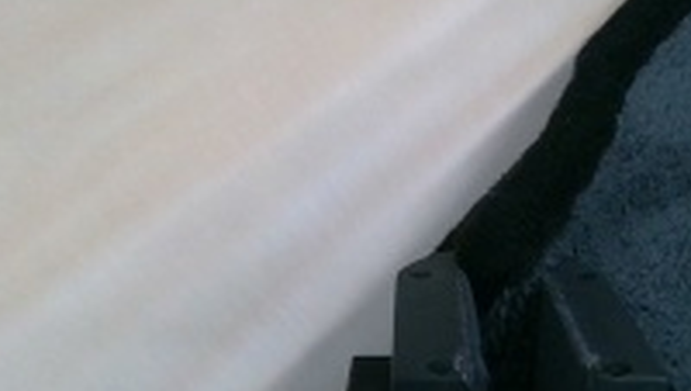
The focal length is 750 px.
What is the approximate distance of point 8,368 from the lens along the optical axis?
0.424ft

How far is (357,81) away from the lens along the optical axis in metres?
0.161

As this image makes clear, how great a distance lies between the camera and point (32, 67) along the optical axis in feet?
0.545

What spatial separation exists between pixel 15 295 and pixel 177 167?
1.46 inches

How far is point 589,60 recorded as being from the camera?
0.521ft

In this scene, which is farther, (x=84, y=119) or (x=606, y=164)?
(x=84, y=119)

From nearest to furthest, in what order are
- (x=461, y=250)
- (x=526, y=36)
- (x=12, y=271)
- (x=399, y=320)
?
(x=399, y=320)
(x=461, y=250)
(x=12, y=271)
(x=526, y=36)

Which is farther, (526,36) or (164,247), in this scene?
(526,36)

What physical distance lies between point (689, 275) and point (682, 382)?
2.0 centimetres

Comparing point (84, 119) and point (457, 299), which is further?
point (84, 119)

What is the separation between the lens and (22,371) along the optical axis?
0.129 meters

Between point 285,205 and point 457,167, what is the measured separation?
35 mm

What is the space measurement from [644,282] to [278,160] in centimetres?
7.3

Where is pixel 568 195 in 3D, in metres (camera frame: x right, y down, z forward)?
(0.039, 0.000, 0.129)

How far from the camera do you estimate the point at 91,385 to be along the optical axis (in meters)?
0.127

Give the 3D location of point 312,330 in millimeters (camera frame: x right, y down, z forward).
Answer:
(-6, 24, 131)

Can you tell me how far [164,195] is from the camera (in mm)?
147

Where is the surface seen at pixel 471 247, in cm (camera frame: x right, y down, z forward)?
(2.0, 0.8, 11.9)

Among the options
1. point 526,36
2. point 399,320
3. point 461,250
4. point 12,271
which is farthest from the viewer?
point 526,36

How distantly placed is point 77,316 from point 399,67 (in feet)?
0.266

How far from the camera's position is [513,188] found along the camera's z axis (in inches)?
5.03

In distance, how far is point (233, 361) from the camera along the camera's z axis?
0.128 metres

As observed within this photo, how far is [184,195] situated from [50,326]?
0.110 feet
